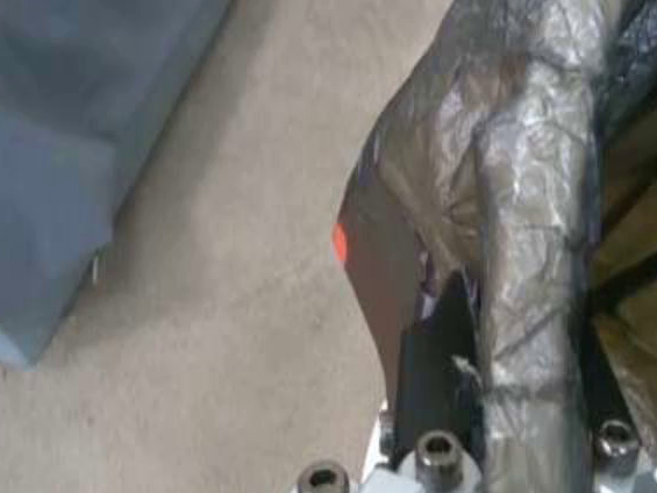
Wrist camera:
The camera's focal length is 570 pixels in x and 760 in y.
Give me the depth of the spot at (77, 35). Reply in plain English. Relative to the camera, the spot at (77, 35) sits at a depth of 50.7 cm.
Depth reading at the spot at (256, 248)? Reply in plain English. The range from the camera to the spot at (256, 248) is 65.1 cm.
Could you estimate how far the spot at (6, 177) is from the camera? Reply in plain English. The spot at (6, 177) is at a depth of 42.9 cm.
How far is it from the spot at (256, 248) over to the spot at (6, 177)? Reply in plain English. The Euclidean distance from the spot at (256, 248) to the spot at (6, 177) measures 26.6 cm.
